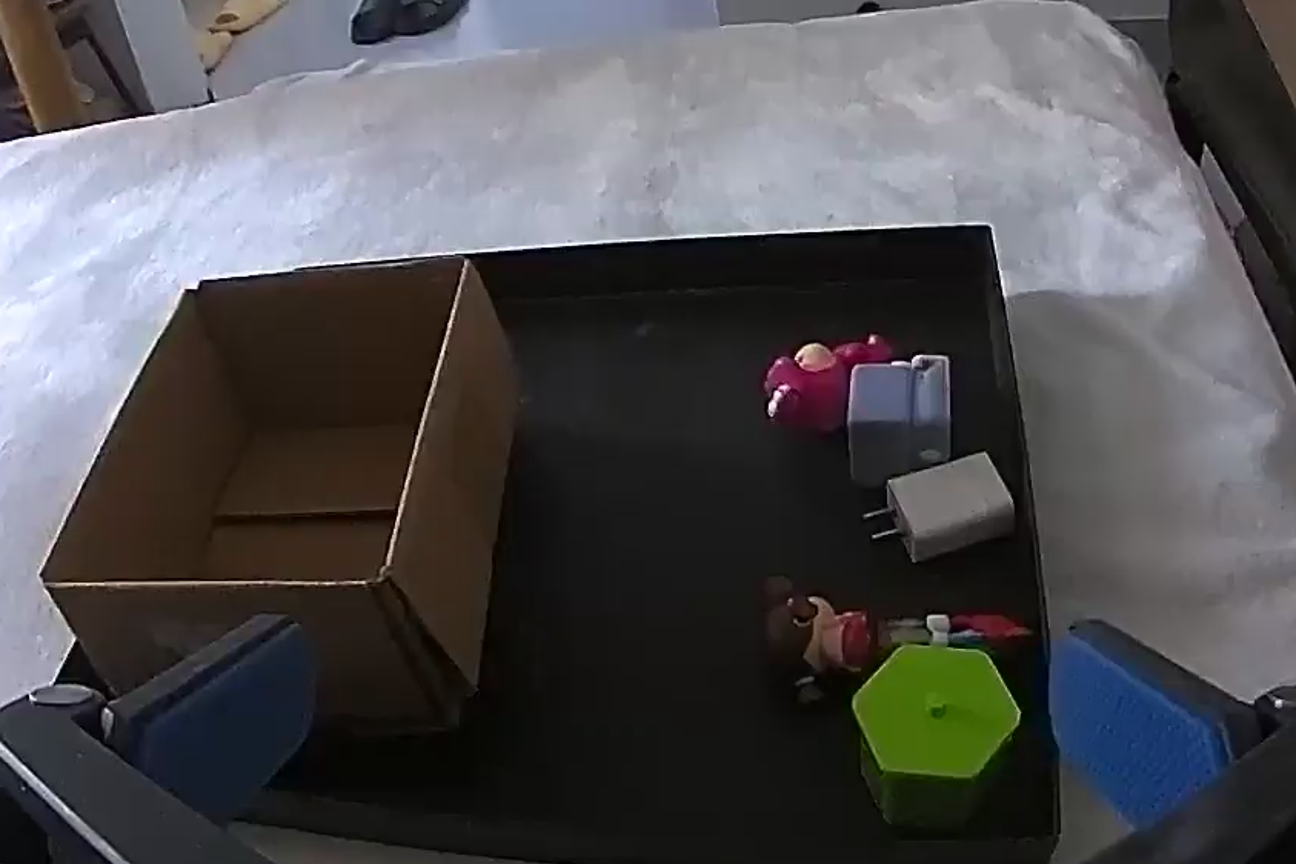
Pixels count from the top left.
For the grey cube toy at (897, 400), the width is 4 cm.
Between the cardboard box at (308, 441) and the black tray at (624, 734), the object deeper in the scene is the cardboard box.
The scene depth at the bright green hexagonal plastic block is 33 cm.
